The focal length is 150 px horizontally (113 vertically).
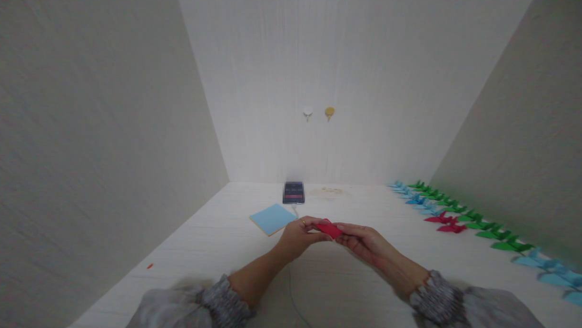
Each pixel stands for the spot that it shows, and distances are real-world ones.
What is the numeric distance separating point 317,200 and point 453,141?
545 millimetres

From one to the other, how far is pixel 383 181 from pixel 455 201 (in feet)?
0.71

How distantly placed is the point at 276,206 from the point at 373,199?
0.34 m

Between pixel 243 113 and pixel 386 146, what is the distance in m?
0.54

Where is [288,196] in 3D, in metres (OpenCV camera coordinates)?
(-0.008, 0.157, 0.534)

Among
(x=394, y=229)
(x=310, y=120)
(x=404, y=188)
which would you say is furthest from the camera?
(x=404, y=188)

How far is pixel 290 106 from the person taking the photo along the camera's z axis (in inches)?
19.17

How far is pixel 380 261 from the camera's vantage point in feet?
0.84

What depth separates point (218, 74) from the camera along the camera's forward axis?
1.501 ft

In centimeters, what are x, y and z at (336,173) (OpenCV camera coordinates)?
(19.1, 5.2, 61.6)

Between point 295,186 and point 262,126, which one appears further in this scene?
point 295,186

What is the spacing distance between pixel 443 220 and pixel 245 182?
683 mm

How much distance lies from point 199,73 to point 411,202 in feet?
2.88

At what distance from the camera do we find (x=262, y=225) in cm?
40.6

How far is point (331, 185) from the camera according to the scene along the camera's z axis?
24.82 inches

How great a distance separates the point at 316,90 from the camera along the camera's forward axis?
0.46 meters

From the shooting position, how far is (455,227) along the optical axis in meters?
0.38

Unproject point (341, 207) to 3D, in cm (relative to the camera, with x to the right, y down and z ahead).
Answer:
(16.2, 18.4, 47.4)

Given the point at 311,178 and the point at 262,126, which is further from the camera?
the point at 311,178

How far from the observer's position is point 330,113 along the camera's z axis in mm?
491

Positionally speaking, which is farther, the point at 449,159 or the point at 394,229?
the point at 449,159

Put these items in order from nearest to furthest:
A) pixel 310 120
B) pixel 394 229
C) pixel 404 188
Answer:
pixel 394 229
pixel 310 120
pixel 404 188

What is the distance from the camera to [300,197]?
0.53m
